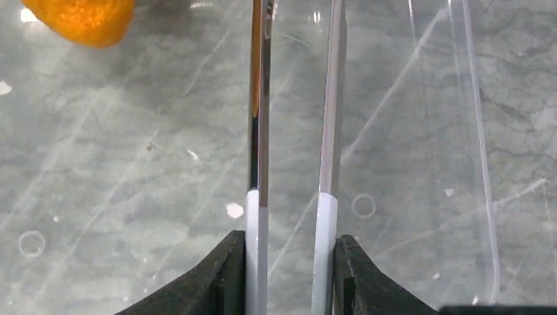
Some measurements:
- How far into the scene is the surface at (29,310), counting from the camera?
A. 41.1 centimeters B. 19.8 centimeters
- B
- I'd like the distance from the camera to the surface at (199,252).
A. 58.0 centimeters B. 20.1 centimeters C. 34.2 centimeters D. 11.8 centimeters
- B
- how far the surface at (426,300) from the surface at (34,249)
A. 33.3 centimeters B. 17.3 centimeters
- B
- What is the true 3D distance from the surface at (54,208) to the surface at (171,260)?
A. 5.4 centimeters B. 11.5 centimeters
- A
